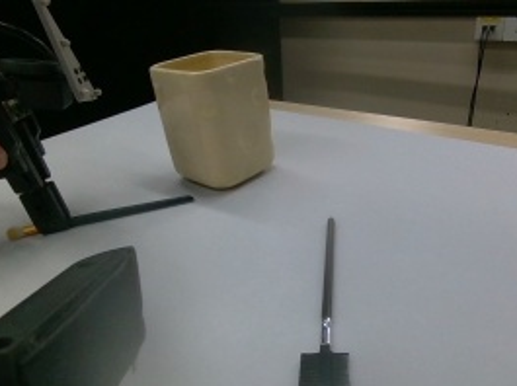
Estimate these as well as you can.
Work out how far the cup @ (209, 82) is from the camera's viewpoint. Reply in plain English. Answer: 344 millimetres.
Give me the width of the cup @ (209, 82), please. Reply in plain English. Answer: Approximately 98 millimetres.
